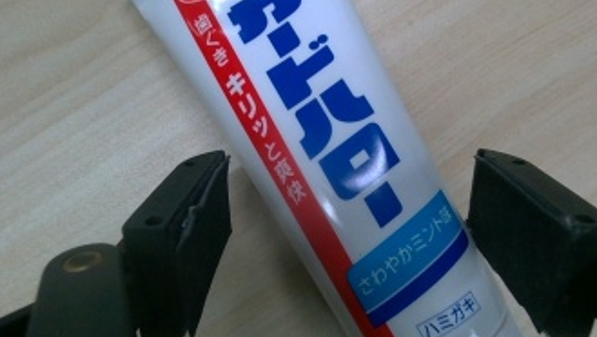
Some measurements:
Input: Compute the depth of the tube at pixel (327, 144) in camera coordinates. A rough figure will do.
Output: ~10 cm.
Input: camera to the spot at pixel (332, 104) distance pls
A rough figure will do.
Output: ~10 cm.
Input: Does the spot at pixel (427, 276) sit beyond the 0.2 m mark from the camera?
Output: No.
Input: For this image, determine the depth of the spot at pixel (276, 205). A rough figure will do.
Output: ~10 cm.
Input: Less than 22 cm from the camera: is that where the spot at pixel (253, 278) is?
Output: Yes.
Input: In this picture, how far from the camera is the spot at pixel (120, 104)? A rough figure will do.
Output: ~12 cm.
